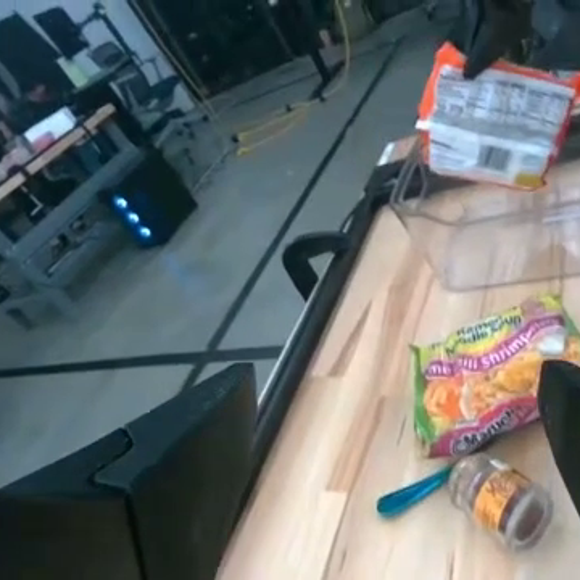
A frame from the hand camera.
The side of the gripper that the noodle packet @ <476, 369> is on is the right.
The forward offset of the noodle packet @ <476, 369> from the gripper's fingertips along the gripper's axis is 243mm.
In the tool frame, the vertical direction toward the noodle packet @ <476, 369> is down.
